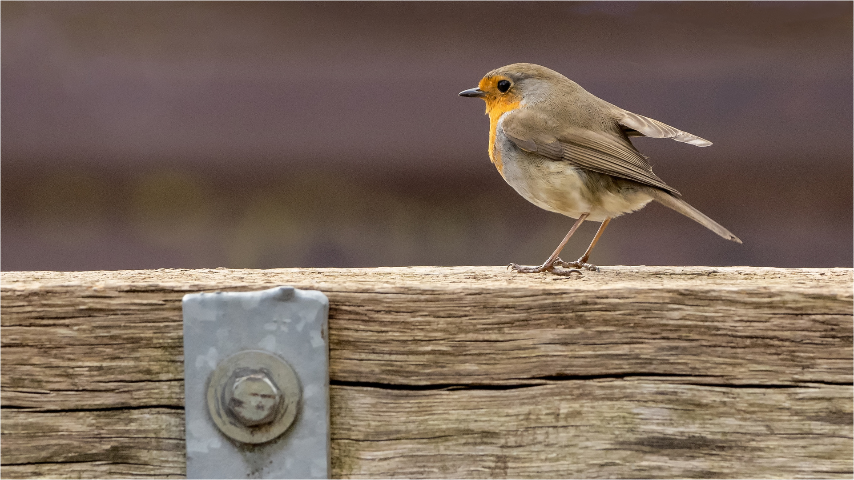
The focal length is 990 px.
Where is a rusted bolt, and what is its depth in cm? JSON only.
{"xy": [255, 398], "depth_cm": 38.3}
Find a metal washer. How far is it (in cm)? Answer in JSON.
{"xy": [277, 378], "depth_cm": 38.7}
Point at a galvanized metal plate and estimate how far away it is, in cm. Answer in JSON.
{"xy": [259, 335], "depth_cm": 38.9}
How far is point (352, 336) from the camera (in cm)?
39.4
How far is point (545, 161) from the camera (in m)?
0.580
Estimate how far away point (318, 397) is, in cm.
38.8
